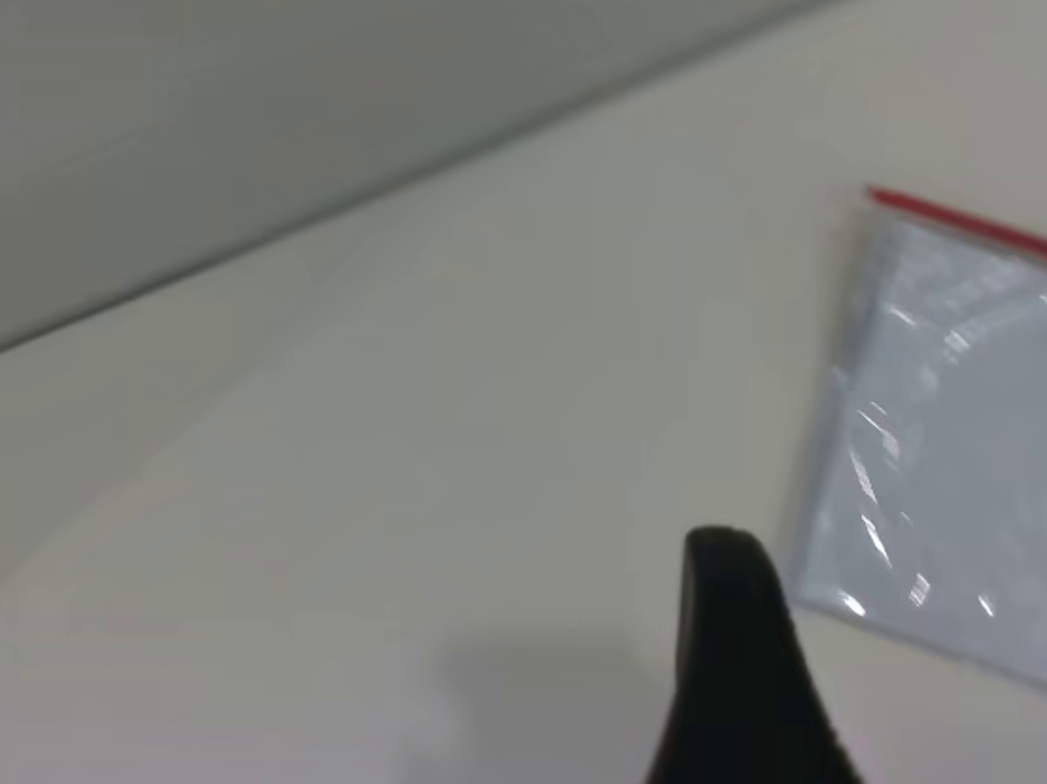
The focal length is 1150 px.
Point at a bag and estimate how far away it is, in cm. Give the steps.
Location: (978, 443)
Edges: (936, 649), (1042, 238)
Apparent size = √((1042 - 936)² + (649 - 238)²) = 424 px
Actual size ≈ 23.3 cm
Depth = focal length × actual size / apparent size = 1150 × 23.3 / 424 = 63.2 cm
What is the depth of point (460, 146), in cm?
68.2
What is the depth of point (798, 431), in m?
0.63
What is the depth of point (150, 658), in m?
0.62
